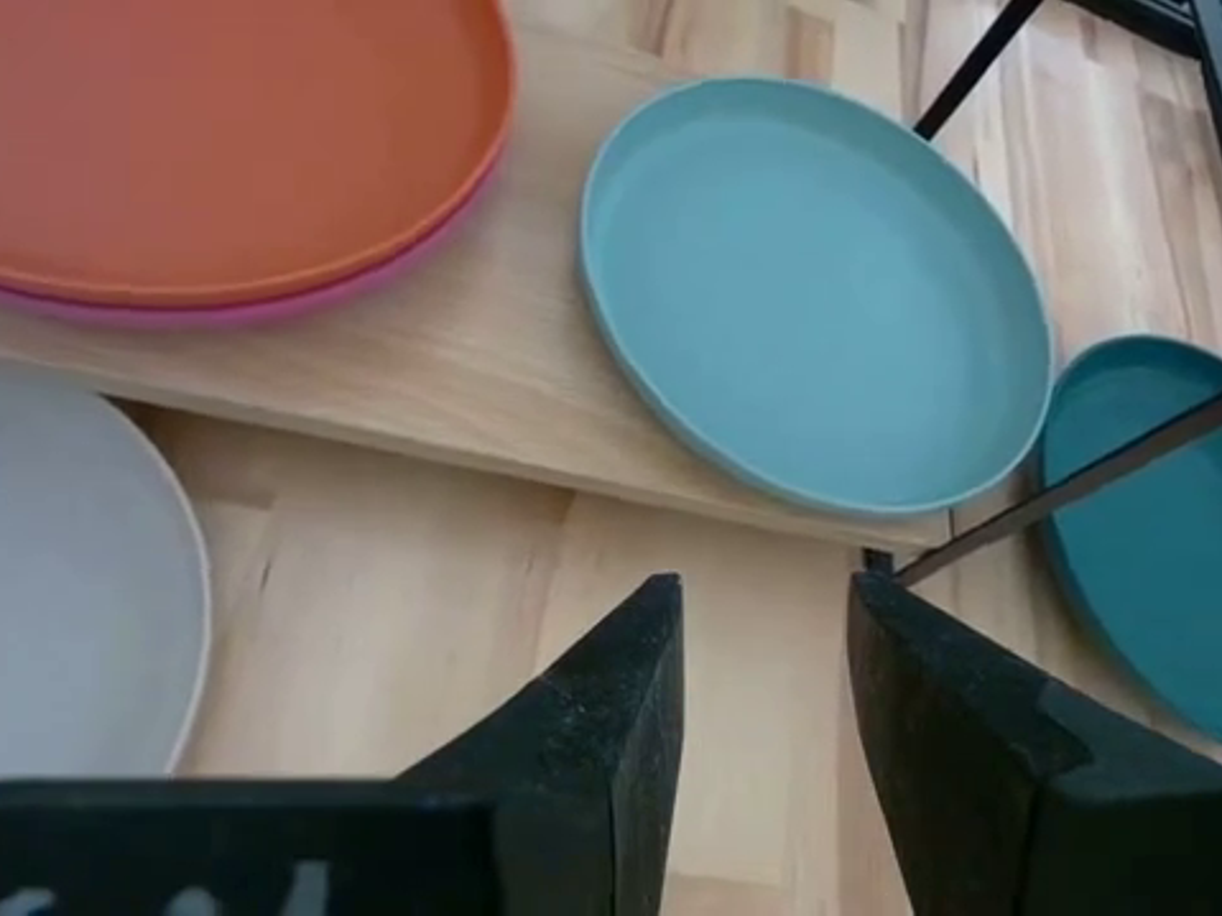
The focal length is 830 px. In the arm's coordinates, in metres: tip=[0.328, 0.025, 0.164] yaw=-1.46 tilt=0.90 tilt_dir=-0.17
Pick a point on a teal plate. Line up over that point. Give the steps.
Teal plate: at (817, 302)
Going straight down, the gripper lands at: (544, 771)
Error right in the image ~ 0.081 m
Error up in the image ~ 0.168 m
Image right, in the arm's axes = (cos(yaw), sin(yaw)) = (cos(-1.46), sin(-1.46)) = (0.111, -0.994)
Image up, in the arm's axes = (-sin(yaw), cos(yaw)) = (0.994, 0.111)
Move = error right * image right + error up * image up = 0.081 * (0.111, -0.994) + 0.168 * (0.994, 0.111) = (0.176, -0.062) m
Goal = tip + move = (0.328, 0.025) + (0.176, -0.062) = (0.504, -0.037) m
Length of the move = sqrt(0.176**2 + (-0.062)**2) = 0.187 m
Lined up to begin with (within 0.02 m)? 0.187 >= 0.02, so no
